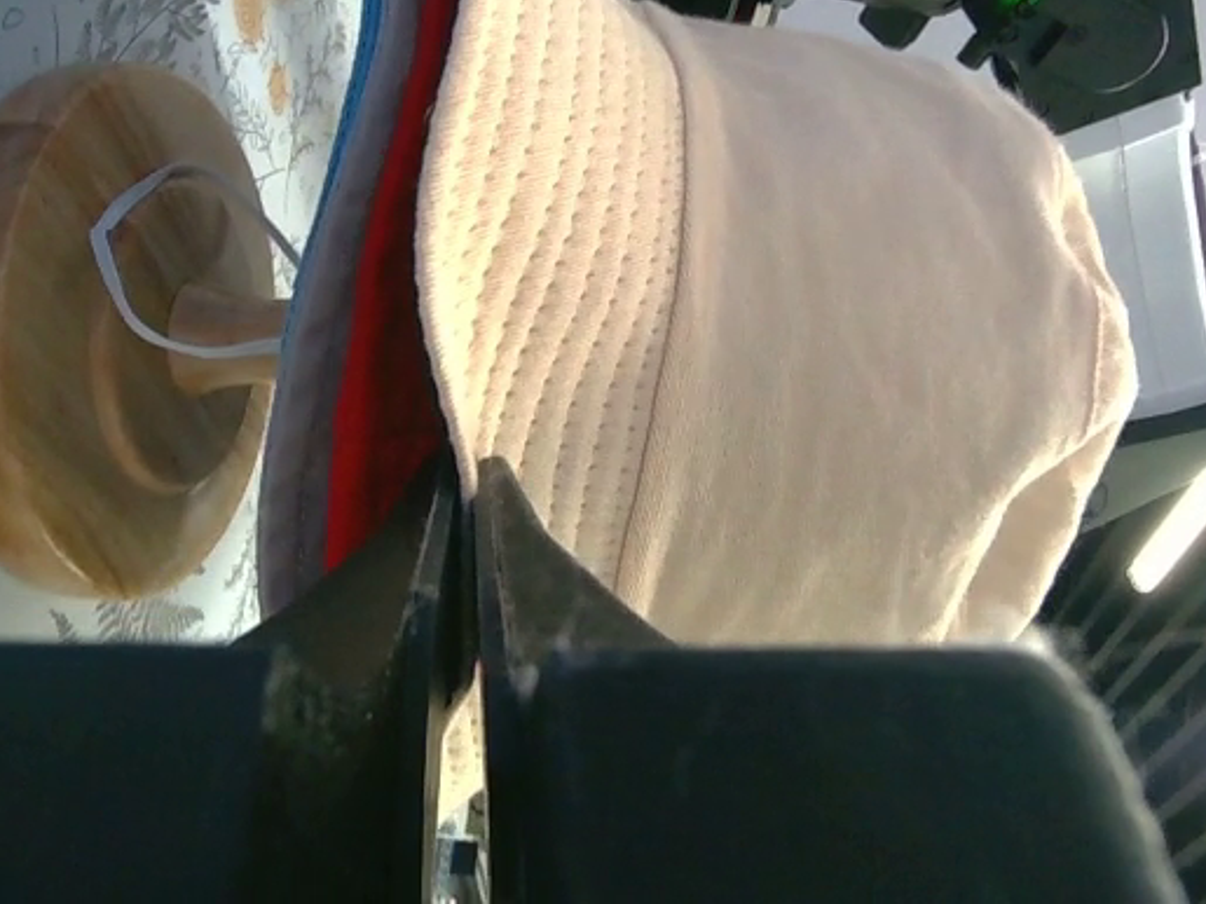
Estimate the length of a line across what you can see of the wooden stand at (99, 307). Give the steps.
Physical size ≈ 14.0 cm
Opposite edges: (66, 594), (128, 62)
Size in pixels = √((128 - 66)² + (594 - 62)²) = 536 px
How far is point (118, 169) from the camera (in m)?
0.233
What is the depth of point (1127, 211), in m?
0.379
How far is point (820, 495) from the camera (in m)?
0.184
